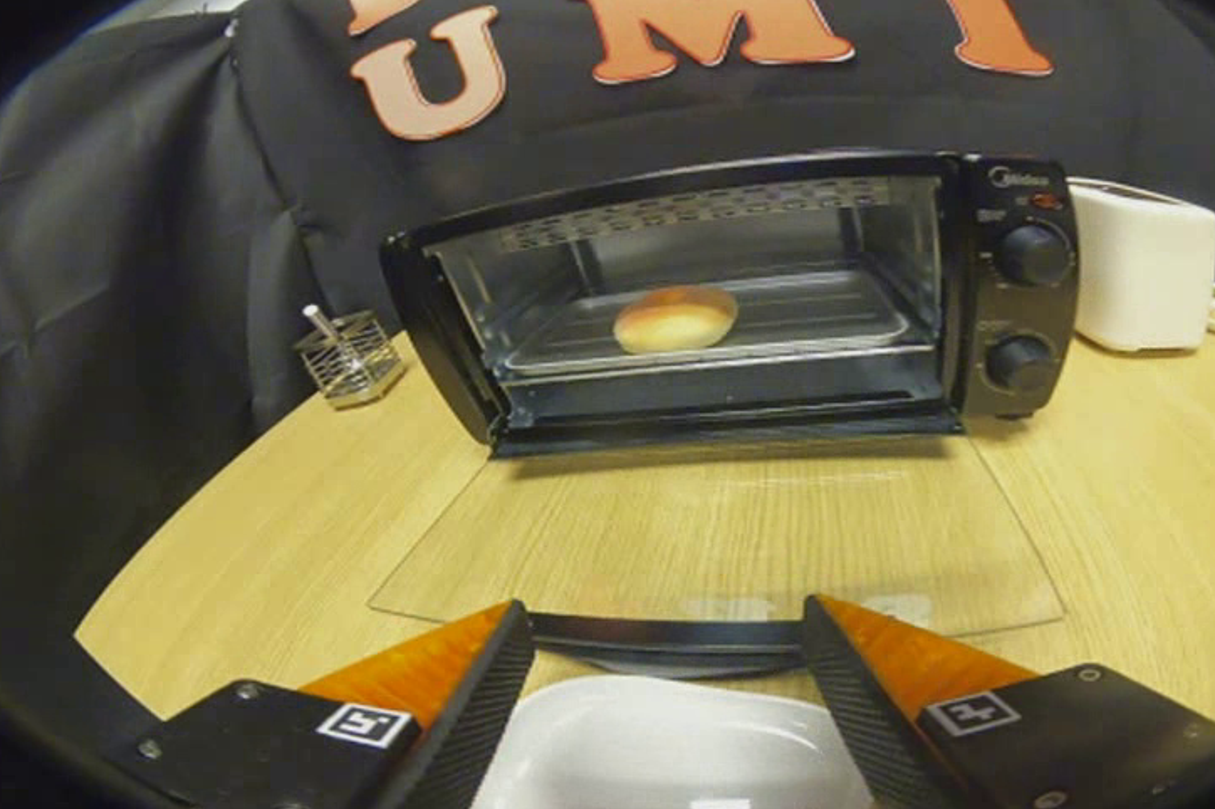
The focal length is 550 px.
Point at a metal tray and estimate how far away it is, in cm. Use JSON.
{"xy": [806, 313], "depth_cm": 34.6}
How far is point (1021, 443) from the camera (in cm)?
27.8
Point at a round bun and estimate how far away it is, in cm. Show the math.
Location: (680, 318)
Edges: (615, 323), (736, 314)
Size in the image = √((736 - 615)² + (323 - 314)²) = 121 px
Actual size ≈ 7.4 cm
Depth = focal length · actual size / size in the image = 550 · 7.4 / 121 = 33.6 cm
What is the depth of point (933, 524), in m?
0.251
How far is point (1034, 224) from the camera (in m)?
0.193
